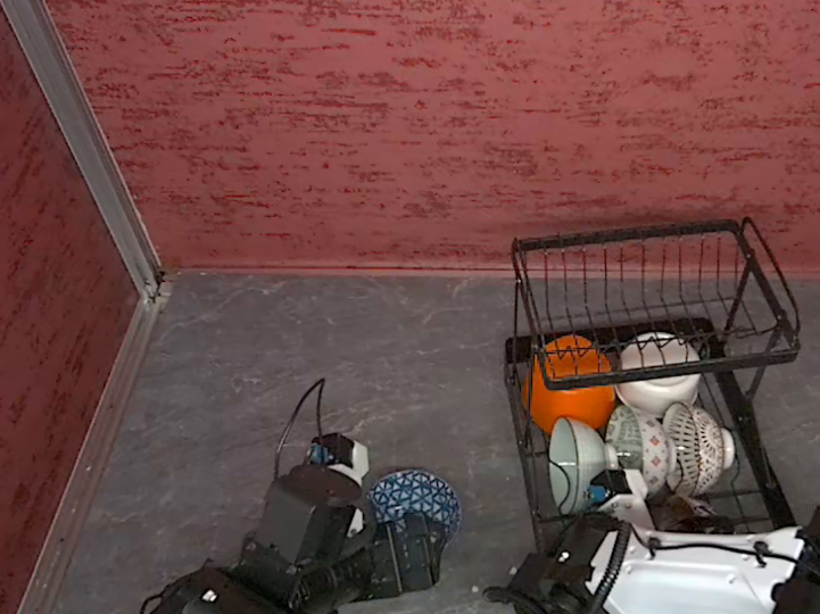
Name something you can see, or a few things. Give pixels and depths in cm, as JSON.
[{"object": "white lattice patterned bowl", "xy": [698, 446], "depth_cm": 92.2}, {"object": "orange square bowl", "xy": [595, 408], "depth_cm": 100.3}, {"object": "black wire dish rack", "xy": [595, 313], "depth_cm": 92.7}]
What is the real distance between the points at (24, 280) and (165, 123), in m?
0.269
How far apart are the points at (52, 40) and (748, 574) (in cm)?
96.4
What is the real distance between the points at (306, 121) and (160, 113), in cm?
18.8
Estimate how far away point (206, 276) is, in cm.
123.8
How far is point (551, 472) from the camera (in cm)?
100.1
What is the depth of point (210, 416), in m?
1.074
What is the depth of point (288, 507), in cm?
59.4
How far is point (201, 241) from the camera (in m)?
1.231
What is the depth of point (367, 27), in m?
0.960
